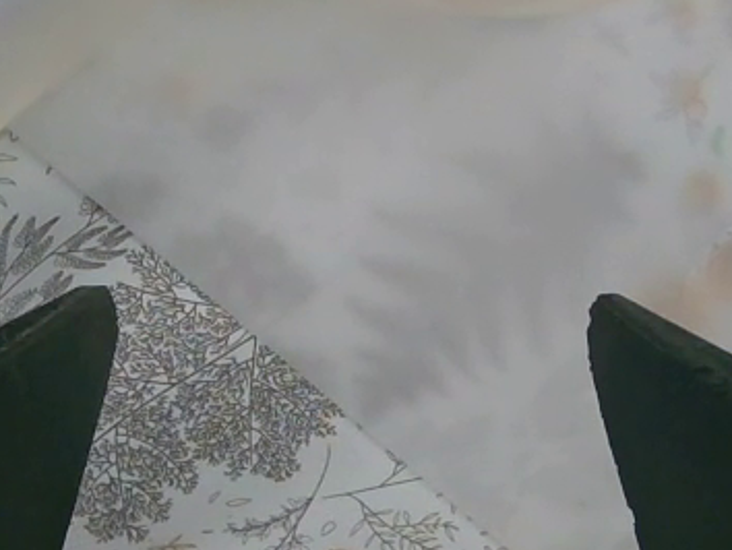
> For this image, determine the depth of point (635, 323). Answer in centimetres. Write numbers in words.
Thirteen centimetres
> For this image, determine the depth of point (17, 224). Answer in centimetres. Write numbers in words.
Twenty-eight centimetres
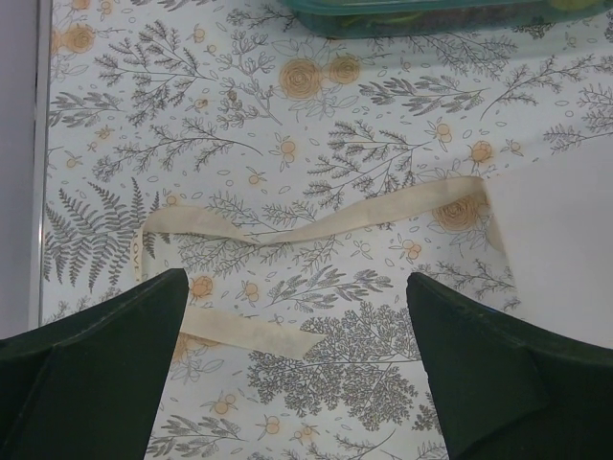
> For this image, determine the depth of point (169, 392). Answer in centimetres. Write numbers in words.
Thirty-three centimetres
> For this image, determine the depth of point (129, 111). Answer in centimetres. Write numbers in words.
Thirty-six centimetres
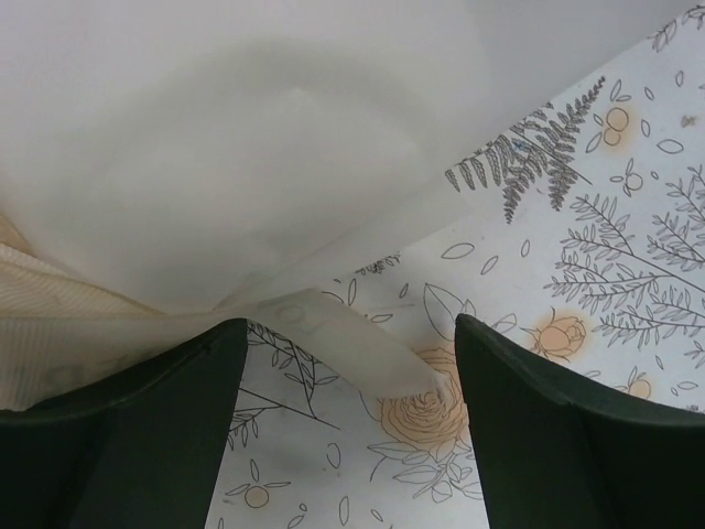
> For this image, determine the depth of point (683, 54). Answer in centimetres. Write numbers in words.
Sixteen centimetres
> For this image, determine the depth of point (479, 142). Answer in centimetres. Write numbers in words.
Fifteen centimetres
